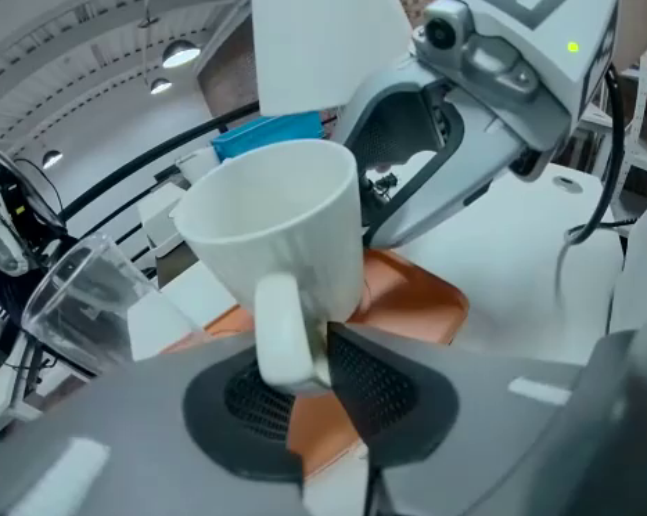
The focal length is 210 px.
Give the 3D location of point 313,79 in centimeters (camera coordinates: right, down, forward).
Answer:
(-0.7, -15.5, 14.1)

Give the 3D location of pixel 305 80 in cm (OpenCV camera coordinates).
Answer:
(-1.5, -15.6, 14.4)

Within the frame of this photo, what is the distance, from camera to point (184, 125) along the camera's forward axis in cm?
403.1

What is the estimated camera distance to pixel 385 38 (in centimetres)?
11.7

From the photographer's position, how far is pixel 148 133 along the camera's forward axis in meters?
3.51

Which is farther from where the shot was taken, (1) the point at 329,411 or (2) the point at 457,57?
(1) the point at 329,411

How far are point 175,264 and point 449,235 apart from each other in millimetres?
517

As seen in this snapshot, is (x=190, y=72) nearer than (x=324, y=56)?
No

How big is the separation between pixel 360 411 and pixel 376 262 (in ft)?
0.39

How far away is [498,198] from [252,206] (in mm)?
385

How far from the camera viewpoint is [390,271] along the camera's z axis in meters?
0.17

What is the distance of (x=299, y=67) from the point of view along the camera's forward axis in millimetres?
137

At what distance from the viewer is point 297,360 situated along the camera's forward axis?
0.223 ft

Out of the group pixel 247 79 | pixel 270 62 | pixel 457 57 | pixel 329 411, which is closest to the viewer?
pixel 457 57

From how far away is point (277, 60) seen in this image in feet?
0.46

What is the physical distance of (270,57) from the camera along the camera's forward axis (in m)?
0.14

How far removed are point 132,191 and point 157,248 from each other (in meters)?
4.79
